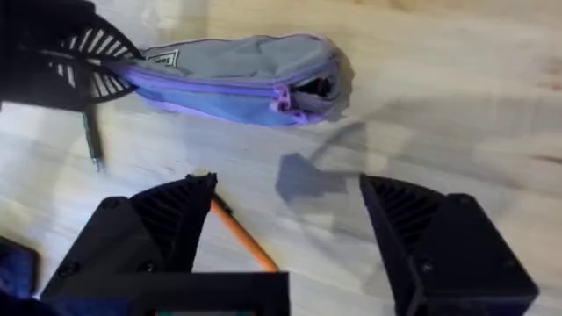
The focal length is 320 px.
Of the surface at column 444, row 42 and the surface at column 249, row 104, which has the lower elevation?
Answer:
The surface at column 444, row 42.
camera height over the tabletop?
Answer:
12.9 in.
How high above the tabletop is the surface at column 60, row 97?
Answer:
5.0 in.
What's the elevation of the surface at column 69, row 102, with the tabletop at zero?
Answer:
4.8 in.
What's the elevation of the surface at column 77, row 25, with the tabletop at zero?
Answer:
4.5 in.
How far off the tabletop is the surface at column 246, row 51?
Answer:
2.4 in.
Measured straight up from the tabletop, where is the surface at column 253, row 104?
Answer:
3.3 in.
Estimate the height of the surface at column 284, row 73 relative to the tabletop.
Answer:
3.3 in.
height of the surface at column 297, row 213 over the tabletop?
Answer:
0.0 in.
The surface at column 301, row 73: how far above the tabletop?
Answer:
3.2 in.
